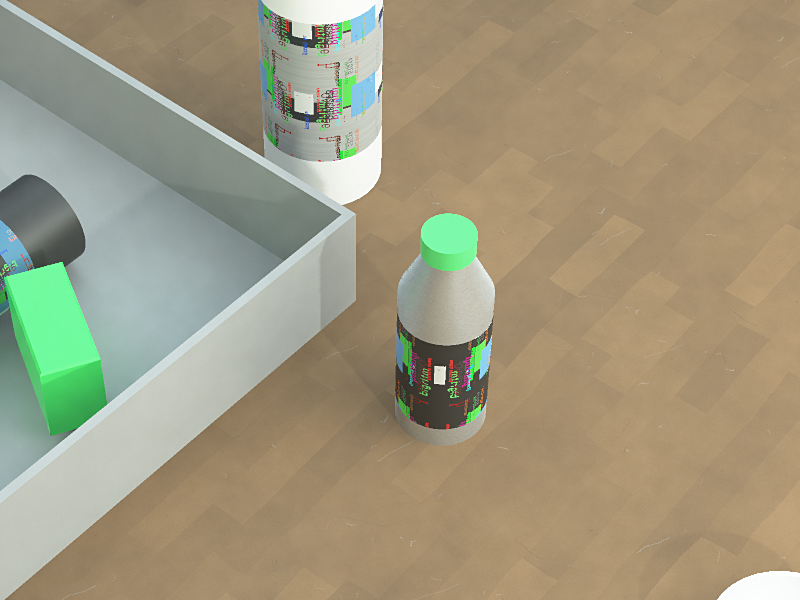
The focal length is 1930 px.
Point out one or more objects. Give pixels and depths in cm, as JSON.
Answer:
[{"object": "block", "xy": [56, 347], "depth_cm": 107.6}]

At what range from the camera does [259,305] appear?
1091 mm

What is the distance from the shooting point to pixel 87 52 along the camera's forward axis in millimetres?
1222

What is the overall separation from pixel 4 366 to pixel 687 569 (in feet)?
1.36

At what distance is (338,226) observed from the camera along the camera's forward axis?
3.675 ft

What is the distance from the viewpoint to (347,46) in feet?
3.75

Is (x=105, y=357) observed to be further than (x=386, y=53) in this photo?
No

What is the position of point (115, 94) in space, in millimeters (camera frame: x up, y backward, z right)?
(130, -1220, -180)

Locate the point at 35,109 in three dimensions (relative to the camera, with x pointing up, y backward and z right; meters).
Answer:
(0.128, -1.292, -0.244)

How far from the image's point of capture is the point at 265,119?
121.3 centimetres

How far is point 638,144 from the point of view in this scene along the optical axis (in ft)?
4.21

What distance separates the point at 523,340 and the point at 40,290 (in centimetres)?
28.8

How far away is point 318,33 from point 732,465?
34.7 cm

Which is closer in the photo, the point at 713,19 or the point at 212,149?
the point at 212,149

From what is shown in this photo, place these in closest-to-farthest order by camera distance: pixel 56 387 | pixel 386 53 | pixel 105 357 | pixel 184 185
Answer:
1. pixel 56 387
2. pixel 105 357
3. pixel 184 185
4. pixel 386 53

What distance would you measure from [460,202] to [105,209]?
0.745 feet

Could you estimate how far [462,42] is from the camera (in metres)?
1.35

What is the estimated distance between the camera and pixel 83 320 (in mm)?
1090
